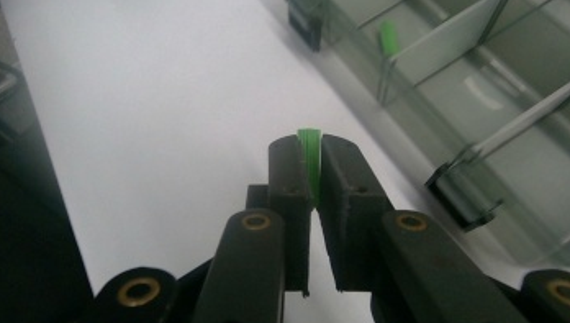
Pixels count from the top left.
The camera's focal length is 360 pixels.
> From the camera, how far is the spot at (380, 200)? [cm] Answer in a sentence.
Measured from the camera, the spot at (380, 200) is 7.7 cm away.
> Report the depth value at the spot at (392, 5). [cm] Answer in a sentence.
The distance from the camera to the spot at (392, 5) is 20.2 cm.
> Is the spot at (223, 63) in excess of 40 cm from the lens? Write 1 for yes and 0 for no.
0
